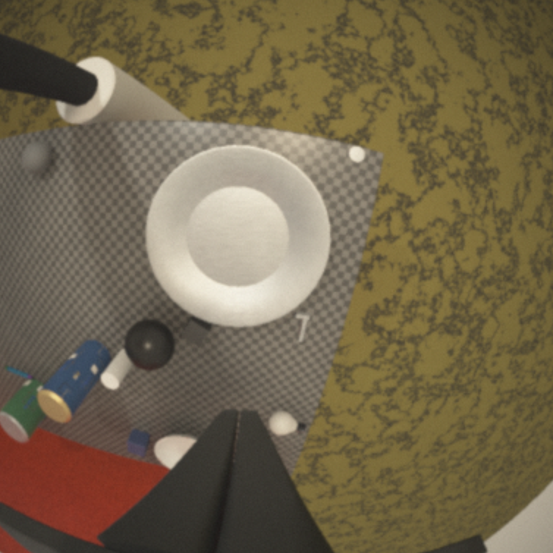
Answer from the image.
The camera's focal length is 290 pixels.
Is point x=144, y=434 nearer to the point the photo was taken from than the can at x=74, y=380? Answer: no
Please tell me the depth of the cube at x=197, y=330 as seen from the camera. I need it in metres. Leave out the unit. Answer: 0.341
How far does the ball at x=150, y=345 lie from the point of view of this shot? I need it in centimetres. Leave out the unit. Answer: 31.0
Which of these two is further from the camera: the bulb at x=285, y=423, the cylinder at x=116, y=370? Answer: bulb
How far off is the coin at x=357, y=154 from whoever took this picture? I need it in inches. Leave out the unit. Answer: 12.1
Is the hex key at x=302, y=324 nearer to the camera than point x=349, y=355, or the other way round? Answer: hex key at x=302, y=324
